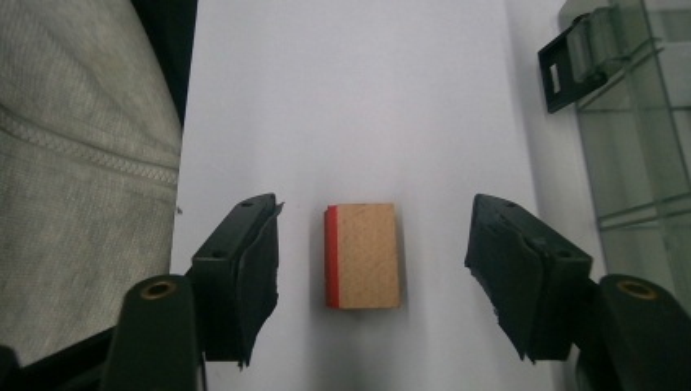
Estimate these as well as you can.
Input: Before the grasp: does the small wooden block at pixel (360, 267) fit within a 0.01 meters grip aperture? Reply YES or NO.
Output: NO.
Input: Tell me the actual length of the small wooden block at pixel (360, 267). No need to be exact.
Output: Around 0.03 meters.
